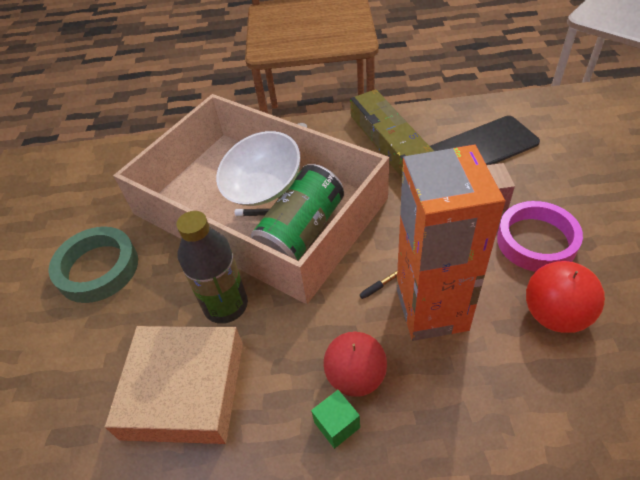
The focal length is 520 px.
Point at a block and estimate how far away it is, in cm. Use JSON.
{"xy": [336, 418], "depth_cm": 50.0}
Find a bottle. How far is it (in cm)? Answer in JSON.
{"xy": [210, 269], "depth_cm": 53.7}
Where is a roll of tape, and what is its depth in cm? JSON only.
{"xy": [543, 215], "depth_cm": 66.8}
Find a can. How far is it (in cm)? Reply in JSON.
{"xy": [300, 212], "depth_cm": 62.4}
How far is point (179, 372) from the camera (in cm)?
53.8
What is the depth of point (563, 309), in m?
0.528
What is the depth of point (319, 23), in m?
1.815
